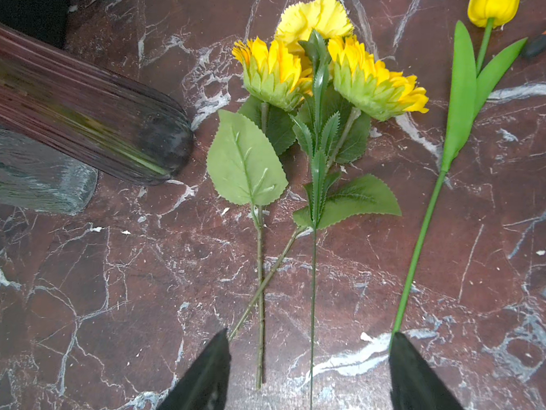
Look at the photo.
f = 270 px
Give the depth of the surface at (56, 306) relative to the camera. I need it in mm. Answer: 403 millimeters
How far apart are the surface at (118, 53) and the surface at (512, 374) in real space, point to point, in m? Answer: 0.576 meters
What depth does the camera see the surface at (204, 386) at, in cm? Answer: 7.8 centimeters
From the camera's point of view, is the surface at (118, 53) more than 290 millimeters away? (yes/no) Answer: yes
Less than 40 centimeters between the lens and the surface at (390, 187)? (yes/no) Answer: yes
